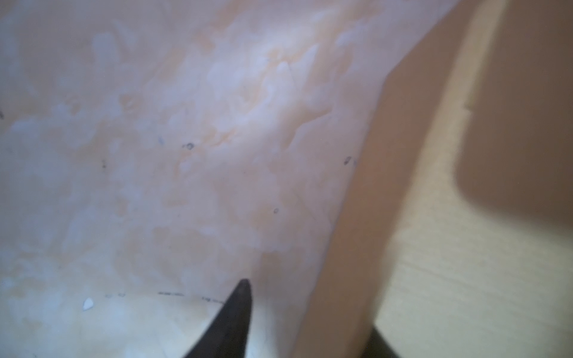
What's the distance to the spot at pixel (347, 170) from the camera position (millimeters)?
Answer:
About 95mm.
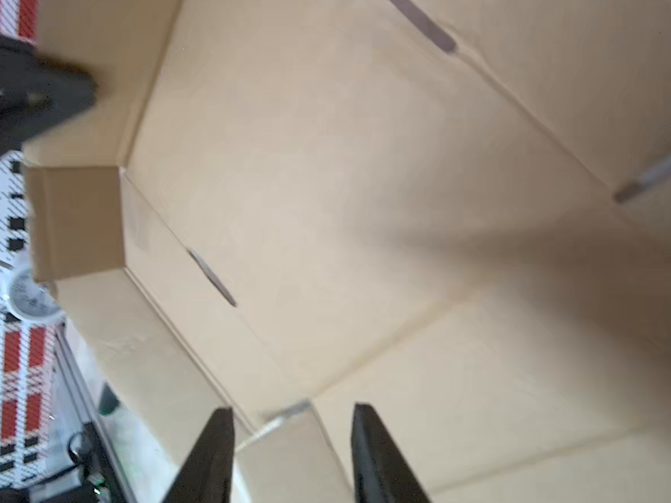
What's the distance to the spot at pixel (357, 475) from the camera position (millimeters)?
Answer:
About 99mm.
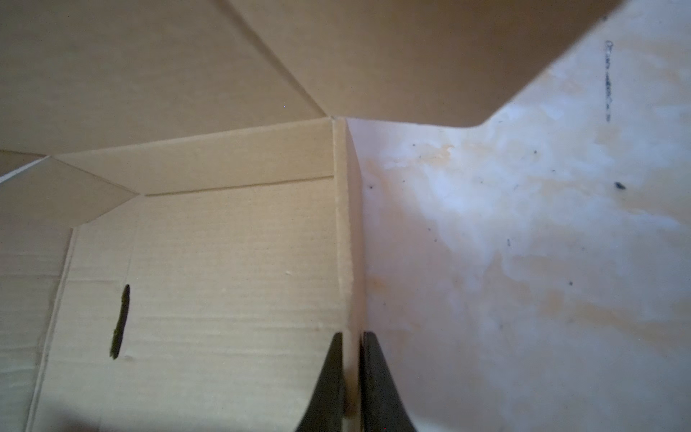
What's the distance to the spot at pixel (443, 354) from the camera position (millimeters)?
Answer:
About 112mm.
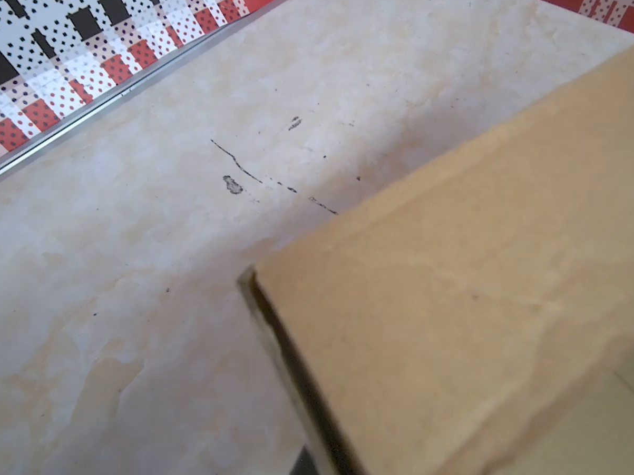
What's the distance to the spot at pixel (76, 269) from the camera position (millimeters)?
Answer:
About 261mm.
